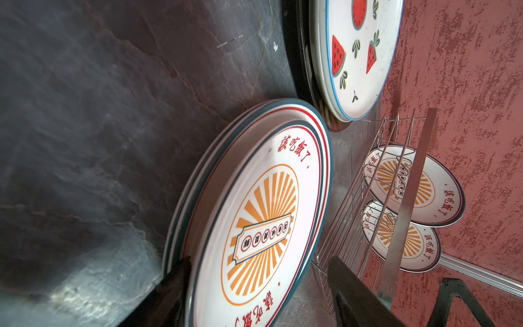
(1) To centre the glossy round plate near [438, 210] in the photo, should the glossy round plate near [438, 210] be slid right or left, as seen from the camera?
Solution: left
(2) With sorted(objs, key=lambda o: o.x), would the watermelon-printed plate near [355, 27] appear before or after a detection at the image's centre column?
Solution: after
(3) If you faced the camera, which of your ears, right or left, would be nearer to the glossy round plate near [438, 210]?
Solution: left
(4) In an upside-down mirrored copy of this picture, flipped only top to bottom, which half holds the part of the watermelon-printed plate near [355, 27]: left or right?
Solution: right
